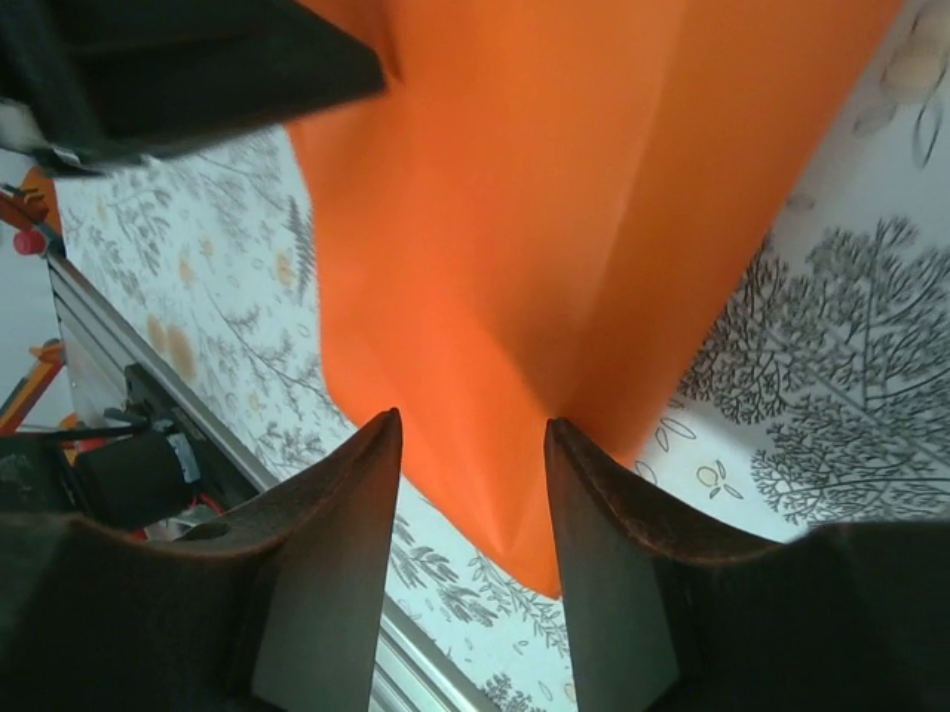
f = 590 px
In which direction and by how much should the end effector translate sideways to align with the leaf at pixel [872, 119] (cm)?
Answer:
right: 7.8
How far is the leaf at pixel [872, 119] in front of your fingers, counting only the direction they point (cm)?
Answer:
2.6
